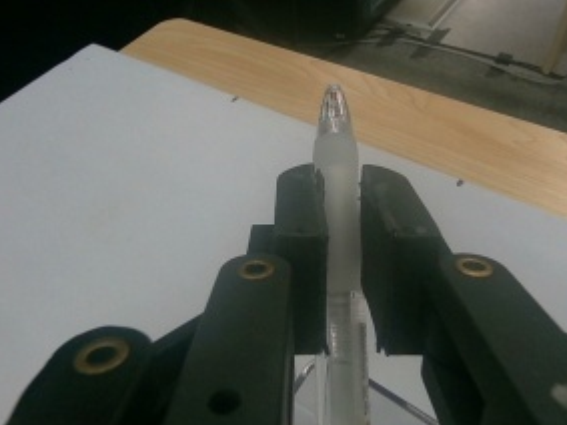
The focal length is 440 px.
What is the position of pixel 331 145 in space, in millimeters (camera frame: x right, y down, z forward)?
(12, -16, 103)

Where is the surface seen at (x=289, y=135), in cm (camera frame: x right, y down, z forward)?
(0.5, -6.1, 34.3)

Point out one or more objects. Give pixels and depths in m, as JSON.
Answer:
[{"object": "translucent pen", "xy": [337, 155], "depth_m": 0.102}]

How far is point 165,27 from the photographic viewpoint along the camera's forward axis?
0.507 m

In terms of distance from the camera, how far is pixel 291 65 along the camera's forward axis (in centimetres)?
43.0

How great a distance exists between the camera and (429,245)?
0.077 meters

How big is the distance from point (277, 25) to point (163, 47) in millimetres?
1018

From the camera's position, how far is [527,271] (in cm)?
24.5

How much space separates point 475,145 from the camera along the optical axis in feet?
1.092

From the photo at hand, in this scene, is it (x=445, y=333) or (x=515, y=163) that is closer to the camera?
(x=445, y=333)

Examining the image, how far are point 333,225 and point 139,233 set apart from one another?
235 millimetres

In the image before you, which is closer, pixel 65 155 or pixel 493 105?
pixel 65 155

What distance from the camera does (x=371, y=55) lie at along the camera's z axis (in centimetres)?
150.5

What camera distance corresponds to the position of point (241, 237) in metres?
0.290

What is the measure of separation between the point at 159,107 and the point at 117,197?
4.01 inches

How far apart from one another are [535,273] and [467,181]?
0.092 meters

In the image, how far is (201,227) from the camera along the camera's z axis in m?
0.300

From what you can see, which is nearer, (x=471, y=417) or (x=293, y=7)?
(x=471, y=417)
